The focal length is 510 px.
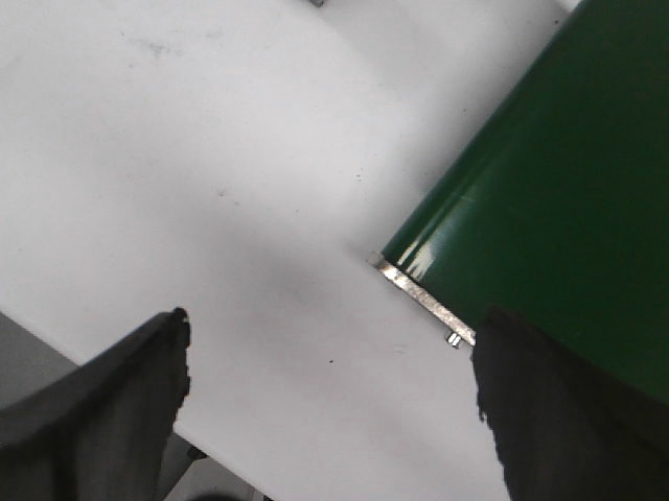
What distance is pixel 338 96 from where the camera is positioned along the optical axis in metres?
0.249

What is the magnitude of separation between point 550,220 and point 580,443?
0.414 feet

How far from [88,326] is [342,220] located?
13.1 centimetres

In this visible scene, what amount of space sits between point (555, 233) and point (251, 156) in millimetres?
139

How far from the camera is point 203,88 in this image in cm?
24.2

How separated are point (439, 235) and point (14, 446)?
0.149 meters

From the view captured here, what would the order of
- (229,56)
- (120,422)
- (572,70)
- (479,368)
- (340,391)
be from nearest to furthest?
(120,422) < (479,368) < (572,70) < (229,56) < (340,391)

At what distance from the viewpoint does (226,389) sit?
0.255 m

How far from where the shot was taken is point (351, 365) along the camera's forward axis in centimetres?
26.2

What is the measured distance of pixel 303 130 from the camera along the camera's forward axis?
0.249m

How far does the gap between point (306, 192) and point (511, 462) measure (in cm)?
16.8

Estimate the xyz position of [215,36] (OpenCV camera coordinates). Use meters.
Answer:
(-0.056, -0.090, 0.241)

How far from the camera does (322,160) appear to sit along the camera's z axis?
0.251 metres

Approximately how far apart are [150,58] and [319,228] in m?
0.111

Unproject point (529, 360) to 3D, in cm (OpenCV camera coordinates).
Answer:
(3.7, 2.5, 9.8)

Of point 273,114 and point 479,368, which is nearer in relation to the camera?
point 479,368

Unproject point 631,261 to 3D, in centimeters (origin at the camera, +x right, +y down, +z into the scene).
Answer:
(11.3, 1.3, 19.7)

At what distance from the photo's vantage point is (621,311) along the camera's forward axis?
19.9 centimetres

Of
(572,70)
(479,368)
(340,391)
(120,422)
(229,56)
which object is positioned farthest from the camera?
(340,391)

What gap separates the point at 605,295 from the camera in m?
0.197

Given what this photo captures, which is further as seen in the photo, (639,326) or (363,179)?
(363,179)

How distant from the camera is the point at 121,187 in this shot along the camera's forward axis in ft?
0.793
